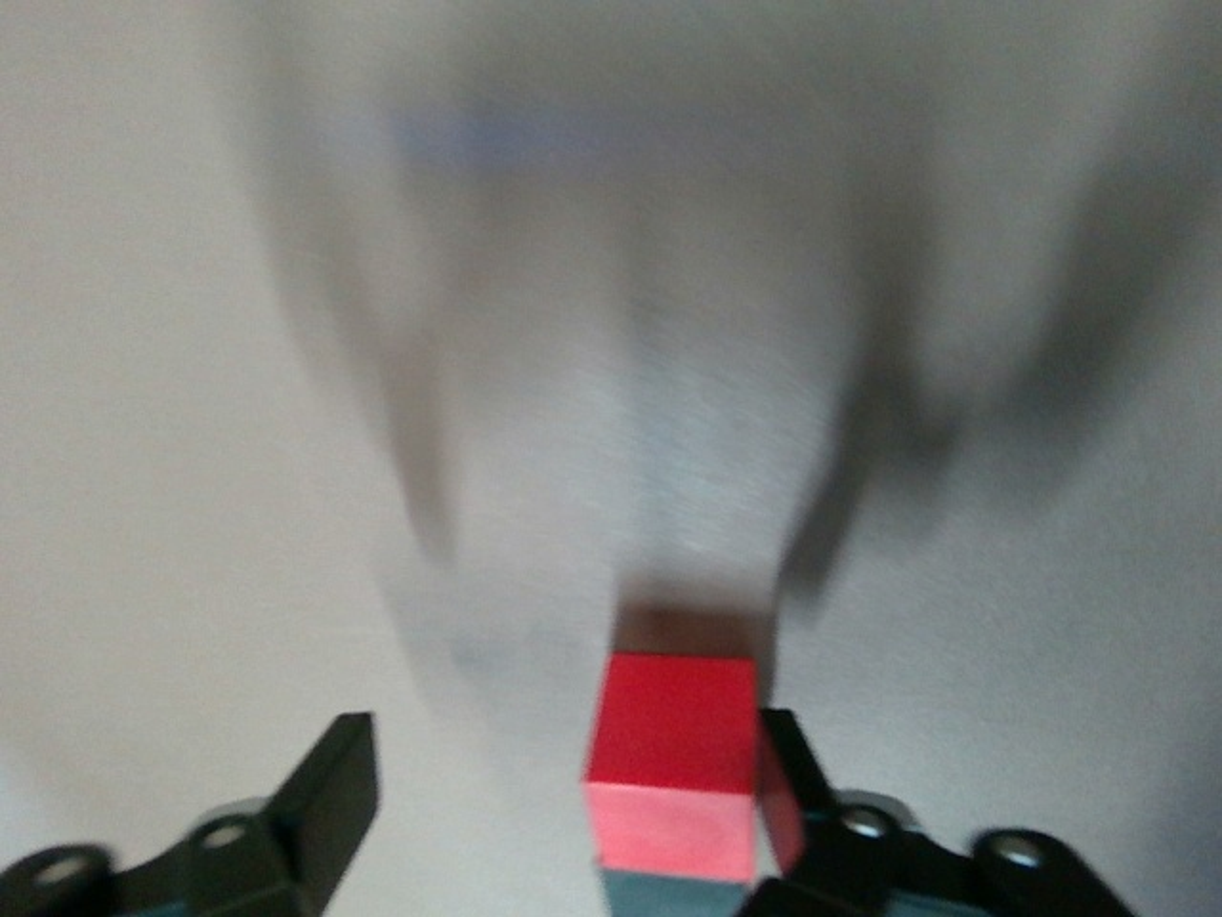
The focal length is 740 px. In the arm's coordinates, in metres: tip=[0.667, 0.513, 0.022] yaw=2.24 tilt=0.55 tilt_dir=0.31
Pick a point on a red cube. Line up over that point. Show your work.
Red cube: at (673, 765)
Going straight down, the gripper lands at: (594, 636)
Gap right in the picture ≈ 0.024 m
Gap up in the picture ≈ 0.006 m, ignoring height (the point only appears below the landing spot because of the viewpoint)
Picture right, in the arm's axes = (cos(yaw), sin(yaw)) = (cos(2.24), sin(2.24)) = (-0.620, 0.784)
Picture up, in the arm's axes = (-sin(yaw), cos(yaw)) = (-0.784, -0.620)
Move = gap right × picture right + gap up × picture up = 0.024 × (-0.620, 0.784) + 0.006 × (-0.784, -0.620) = (-0.020, 0.015) m
Goal = tip + move = (0.667, 0.513) + (-0.020, 0.015) = (0.647, 0.528) m
Length of the move = √((-0.020)² + 0.015²) = 0.025 m
Lined up before the move (within 0.02 m)? 0.025 ≥ 0.02, so no
